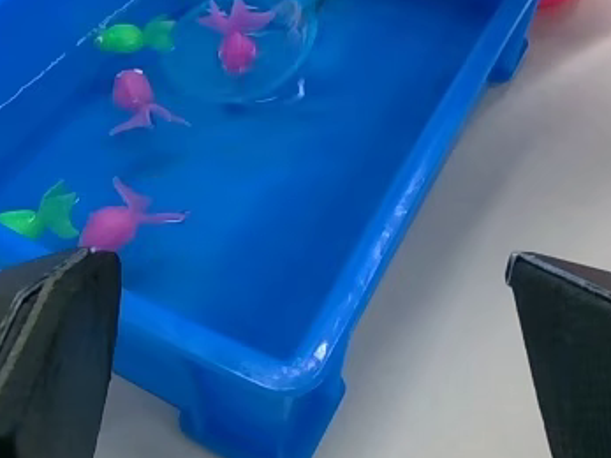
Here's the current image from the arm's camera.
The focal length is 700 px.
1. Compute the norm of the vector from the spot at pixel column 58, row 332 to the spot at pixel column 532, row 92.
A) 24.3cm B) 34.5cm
B) 34.5cm
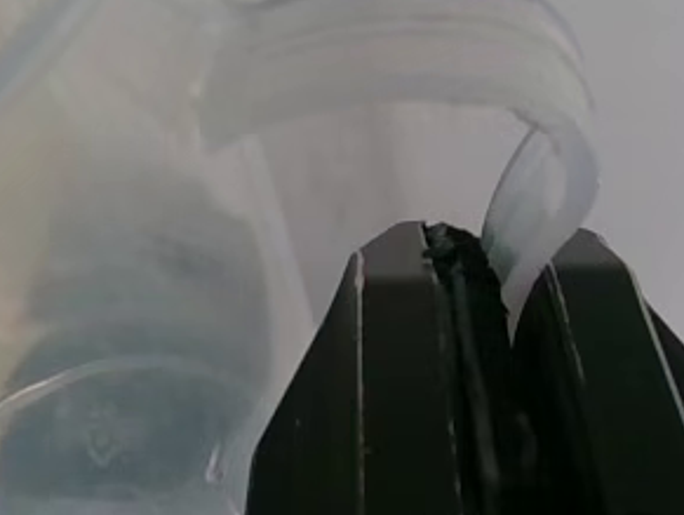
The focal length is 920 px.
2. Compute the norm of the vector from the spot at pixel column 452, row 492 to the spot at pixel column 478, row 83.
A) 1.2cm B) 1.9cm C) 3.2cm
C) 3.2cm
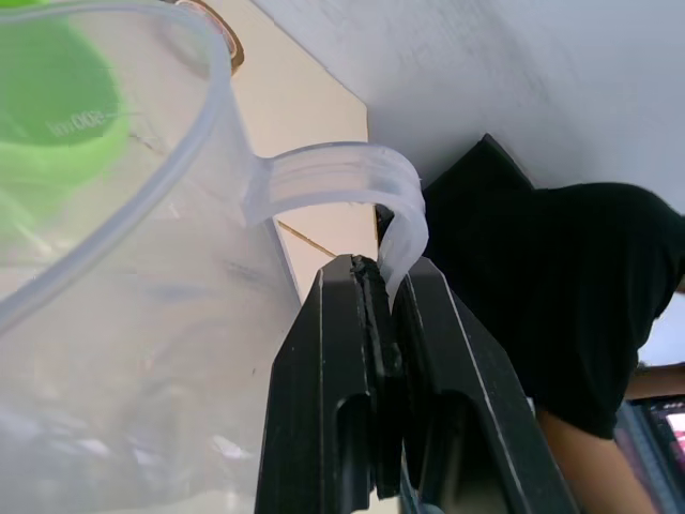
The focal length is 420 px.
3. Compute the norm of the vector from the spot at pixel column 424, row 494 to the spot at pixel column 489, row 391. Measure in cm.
1.9cm
